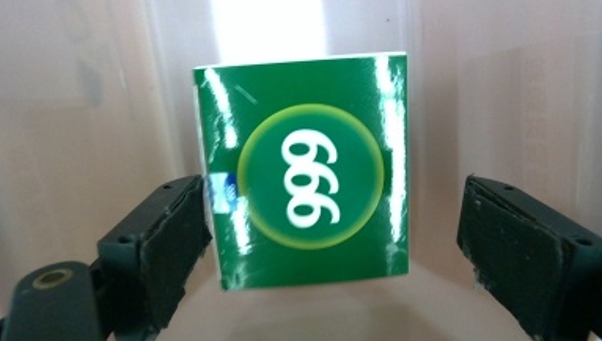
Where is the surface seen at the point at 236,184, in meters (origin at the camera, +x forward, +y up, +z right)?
(0.088, -0.004, -0.017)

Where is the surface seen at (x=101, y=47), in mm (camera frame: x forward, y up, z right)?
(185, 67, -109)

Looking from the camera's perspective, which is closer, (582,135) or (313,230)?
(313,230)

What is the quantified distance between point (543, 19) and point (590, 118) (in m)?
0.07

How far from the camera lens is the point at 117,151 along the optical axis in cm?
19.7

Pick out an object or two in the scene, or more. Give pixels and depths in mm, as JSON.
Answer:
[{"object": "green box", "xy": [307, 173], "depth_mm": 90}]

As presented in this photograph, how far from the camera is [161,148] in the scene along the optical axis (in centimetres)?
19.9

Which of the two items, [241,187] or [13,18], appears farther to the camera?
[13,18]

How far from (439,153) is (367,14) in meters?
0.09

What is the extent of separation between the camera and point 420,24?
0.623 ft

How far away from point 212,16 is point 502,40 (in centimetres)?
16.3

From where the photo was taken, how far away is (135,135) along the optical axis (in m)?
0.20

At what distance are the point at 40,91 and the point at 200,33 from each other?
0.311 ft

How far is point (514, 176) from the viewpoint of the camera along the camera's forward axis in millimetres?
211

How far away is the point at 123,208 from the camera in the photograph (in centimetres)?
20.5

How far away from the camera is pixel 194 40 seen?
187mm

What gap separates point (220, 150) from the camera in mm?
86

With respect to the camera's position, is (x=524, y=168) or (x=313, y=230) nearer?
(x=313, y=230)
